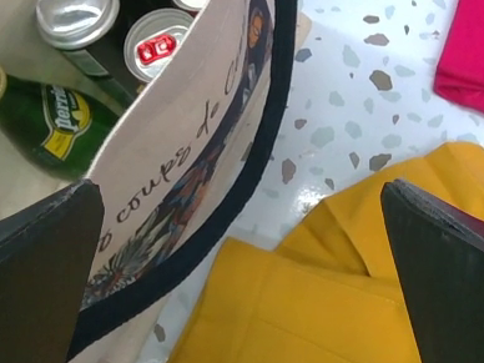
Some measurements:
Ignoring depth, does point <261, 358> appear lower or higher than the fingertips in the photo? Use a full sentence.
In the photo, point <261, 358> appears lower than the fingertips.
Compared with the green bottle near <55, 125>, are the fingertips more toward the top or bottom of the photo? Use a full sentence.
The fingertips are closer to the bottom edge than the green bottle near <55, 125>.
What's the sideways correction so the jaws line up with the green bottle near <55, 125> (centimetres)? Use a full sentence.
The side-to-side move that centers the gripper on the green bottle near <55, 125> is 11.9 cm left.
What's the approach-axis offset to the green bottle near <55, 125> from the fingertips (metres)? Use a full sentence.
Along the tool axis, the green bottle near <55, 125> sits beyond the tool tip by 0.120 m.
